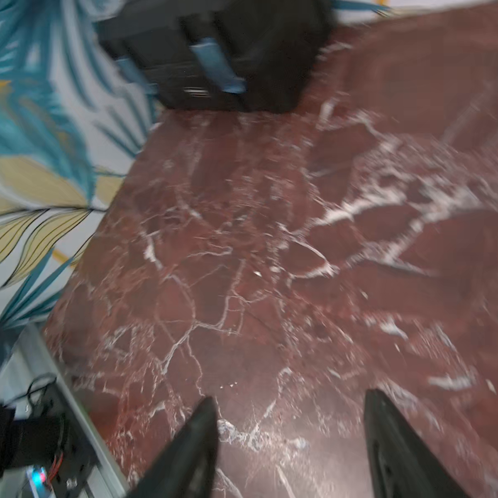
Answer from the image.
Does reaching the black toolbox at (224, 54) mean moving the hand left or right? I'm going with left.
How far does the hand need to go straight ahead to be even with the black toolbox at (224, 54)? Roughly 37.6 centimetres ahead of the tips.
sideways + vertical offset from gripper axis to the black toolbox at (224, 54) Move the gripper 9.3 centimetres left and 13.3 centimetres up.
